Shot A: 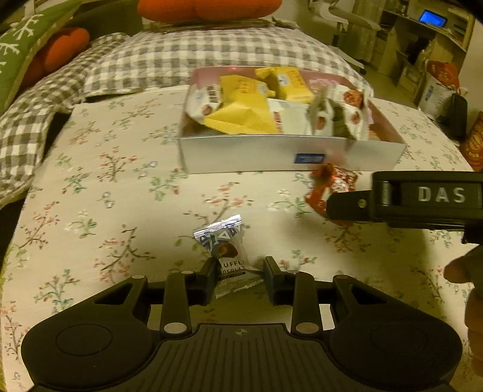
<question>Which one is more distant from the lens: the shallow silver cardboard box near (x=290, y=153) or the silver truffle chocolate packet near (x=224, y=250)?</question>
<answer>The shallow silver cardboard box.</answer>
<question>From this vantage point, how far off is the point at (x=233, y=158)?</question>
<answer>20.9 cm.</answer>
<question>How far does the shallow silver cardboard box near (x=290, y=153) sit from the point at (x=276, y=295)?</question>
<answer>14.7 cm.</answer>
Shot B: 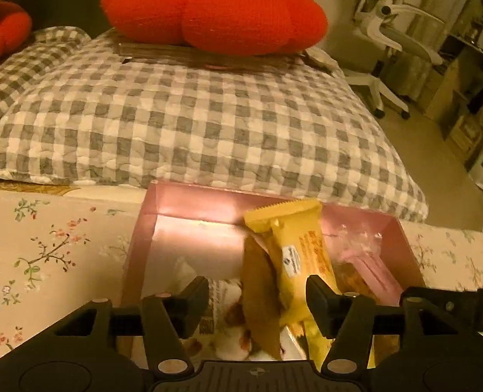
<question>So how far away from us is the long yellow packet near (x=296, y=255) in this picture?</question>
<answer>21.2 cm.</answer>
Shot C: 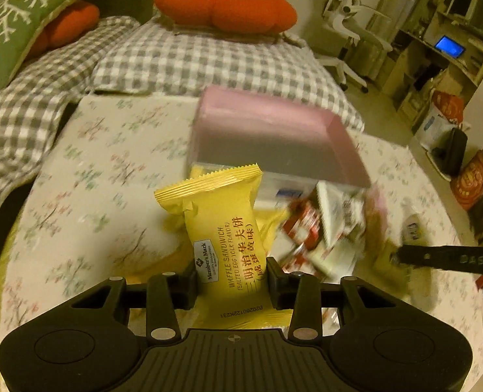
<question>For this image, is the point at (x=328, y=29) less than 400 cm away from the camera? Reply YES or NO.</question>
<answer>YES.</answer>
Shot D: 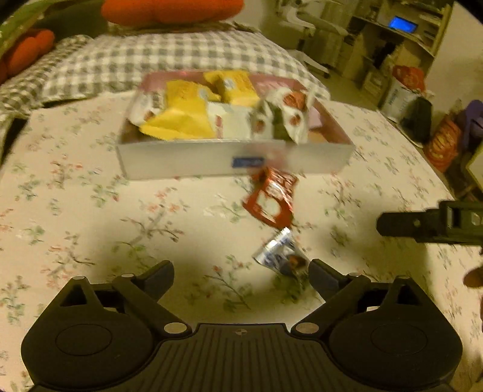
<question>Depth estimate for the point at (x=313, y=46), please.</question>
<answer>177.1 cm.</answer>
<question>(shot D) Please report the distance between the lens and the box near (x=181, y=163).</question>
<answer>20.6 cm.</answer>
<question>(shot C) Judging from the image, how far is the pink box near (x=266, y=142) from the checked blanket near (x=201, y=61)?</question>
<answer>20.6 cm.</answer>
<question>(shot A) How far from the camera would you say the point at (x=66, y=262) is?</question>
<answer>15.3 cm.</answer>
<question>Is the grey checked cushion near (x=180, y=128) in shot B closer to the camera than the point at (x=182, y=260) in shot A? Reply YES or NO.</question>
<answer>NO.</answer>
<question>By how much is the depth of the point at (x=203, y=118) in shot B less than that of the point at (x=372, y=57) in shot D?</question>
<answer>129.4 cm.</answer>
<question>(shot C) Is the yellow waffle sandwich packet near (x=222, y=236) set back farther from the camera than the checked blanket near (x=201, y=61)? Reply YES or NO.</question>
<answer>NO.</answer>
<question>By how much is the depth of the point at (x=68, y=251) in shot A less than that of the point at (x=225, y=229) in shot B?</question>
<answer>12.0 cm.</answer>
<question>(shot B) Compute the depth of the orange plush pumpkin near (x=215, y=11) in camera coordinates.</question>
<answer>29.4 cm.</answer>
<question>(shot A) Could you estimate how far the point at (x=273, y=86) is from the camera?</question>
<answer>27.5 cm.</answer>
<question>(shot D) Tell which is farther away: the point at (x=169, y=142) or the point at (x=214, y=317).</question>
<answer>The point at (x=169, y=142).</answer>
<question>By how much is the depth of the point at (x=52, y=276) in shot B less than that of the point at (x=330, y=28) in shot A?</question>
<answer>133.0 cm.</answer>
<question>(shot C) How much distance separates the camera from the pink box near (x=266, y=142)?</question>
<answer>38.4 cm.</answer>
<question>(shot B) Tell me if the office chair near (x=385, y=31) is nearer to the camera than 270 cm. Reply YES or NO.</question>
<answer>YES.</answer>
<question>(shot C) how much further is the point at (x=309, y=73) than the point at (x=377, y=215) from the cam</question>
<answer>22.3 cm.</answer>
